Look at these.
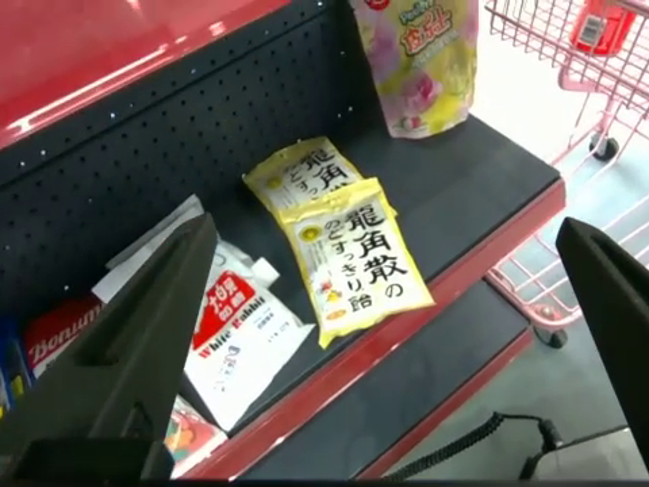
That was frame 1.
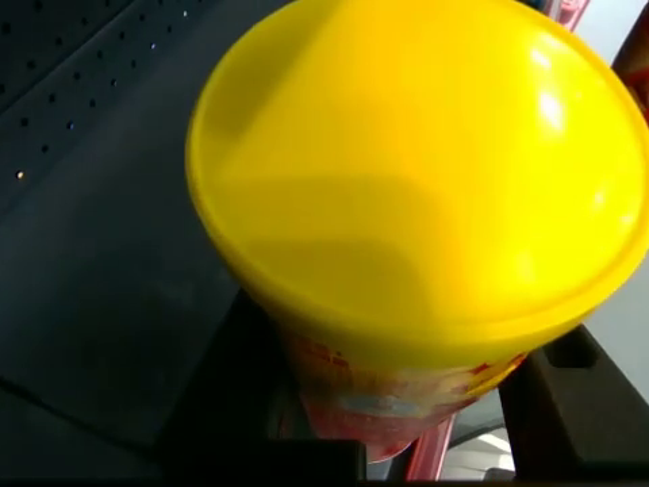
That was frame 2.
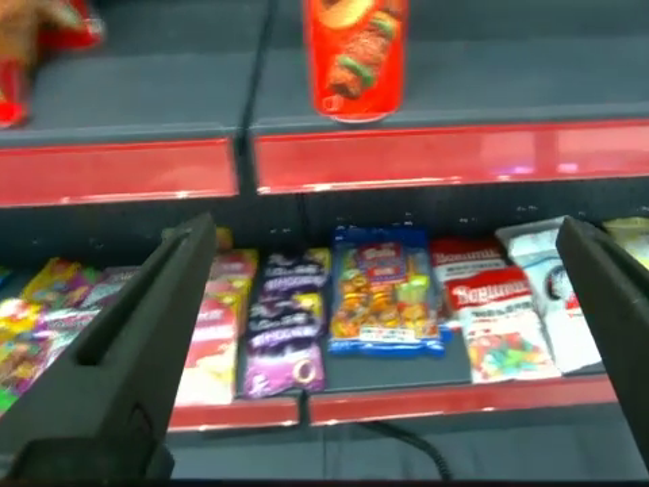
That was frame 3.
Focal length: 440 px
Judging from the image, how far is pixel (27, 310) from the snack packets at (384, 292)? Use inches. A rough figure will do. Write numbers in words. Twenty-two inches.
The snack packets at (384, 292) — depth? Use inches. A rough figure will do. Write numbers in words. Twenty-seven inches.
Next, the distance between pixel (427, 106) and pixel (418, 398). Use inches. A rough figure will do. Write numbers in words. Seventeen inches.
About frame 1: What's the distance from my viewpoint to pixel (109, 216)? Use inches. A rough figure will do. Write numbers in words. Twenty-two inches.
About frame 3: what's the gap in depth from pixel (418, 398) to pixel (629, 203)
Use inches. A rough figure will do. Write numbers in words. Six inches.
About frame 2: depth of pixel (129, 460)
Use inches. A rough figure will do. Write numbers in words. Nine inches.
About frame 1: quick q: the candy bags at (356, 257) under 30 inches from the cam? Yes.
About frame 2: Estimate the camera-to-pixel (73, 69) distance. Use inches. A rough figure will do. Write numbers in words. Thirteen inches.
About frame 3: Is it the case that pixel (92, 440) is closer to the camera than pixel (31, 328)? Yes.
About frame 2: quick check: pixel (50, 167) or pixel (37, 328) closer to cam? Pixel (37, 328).
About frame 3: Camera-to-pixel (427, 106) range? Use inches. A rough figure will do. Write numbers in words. Thirteen inches.
